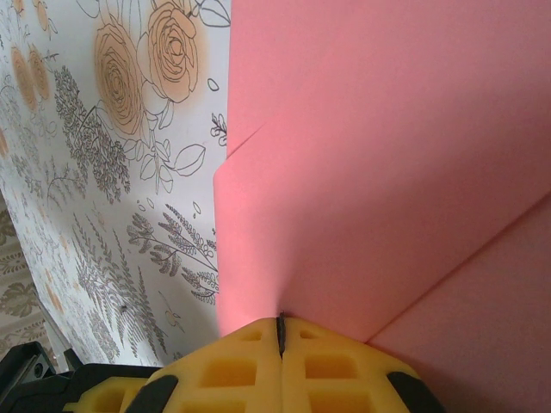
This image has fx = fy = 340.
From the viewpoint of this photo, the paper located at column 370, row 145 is 6cm away.
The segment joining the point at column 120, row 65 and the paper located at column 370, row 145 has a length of 10cm.
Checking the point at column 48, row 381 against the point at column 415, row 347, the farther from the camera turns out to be the point at column 48, row 381.
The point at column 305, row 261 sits 8cm from the camera.
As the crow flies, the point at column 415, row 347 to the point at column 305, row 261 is 3cm.
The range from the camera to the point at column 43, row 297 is 51cm.
